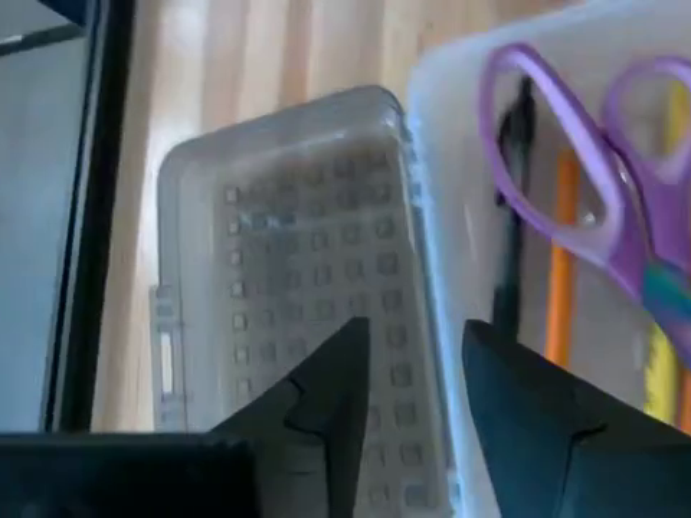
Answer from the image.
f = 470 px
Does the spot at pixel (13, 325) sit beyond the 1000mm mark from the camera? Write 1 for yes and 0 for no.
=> 1
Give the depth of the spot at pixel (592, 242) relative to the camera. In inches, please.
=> The camera is 6.0in from the spot at pixel (592, 242).
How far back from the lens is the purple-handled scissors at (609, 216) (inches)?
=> 5.9in or so.
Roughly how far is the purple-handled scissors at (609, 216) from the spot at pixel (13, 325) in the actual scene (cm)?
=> roughly 215.3cm
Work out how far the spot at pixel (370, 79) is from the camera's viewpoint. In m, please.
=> Around 0.231m.
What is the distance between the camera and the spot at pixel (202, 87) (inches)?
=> The spot at pixel (202, 87) sits about 11.2in away.
